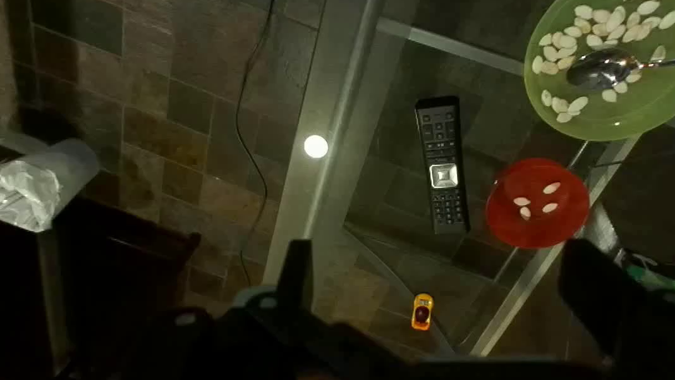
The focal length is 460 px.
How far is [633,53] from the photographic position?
0.477 metres

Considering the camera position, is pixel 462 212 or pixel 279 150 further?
pixel 279 150

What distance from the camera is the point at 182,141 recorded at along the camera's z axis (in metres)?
1.617

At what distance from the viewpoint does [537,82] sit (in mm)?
513

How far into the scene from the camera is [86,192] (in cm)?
185.0

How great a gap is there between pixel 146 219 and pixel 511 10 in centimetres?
167.2

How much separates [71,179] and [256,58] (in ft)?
2.544

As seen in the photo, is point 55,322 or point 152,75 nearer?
point 152,75

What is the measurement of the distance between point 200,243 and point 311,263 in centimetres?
180.9

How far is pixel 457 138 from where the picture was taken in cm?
55.9

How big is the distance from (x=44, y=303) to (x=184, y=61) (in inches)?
48.18

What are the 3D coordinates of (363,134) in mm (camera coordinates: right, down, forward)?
(37, -76, 644)

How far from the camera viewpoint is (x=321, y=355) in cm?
8.8

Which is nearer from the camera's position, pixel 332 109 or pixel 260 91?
pixel 332 109

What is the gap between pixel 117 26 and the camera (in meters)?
1.441

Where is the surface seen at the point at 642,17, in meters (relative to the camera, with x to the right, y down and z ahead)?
(0.305, -0.173, 0.460)

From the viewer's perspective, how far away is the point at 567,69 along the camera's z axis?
1.641 ft

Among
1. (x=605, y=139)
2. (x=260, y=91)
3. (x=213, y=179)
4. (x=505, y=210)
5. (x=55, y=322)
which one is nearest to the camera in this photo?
(x=605, y=139)

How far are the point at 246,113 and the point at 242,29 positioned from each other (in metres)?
0.261

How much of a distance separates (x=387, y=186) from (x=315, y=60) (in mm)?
224

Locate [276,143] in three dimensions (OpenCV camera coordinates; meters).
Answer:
(-0.200, -0.152, 1.541)

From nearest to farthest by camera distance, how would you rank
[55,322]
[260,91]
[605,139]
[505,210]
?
[605,139]
[505,210]
[260,91]
[55,322]

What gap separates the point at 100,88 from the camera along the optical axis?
62.07 inches
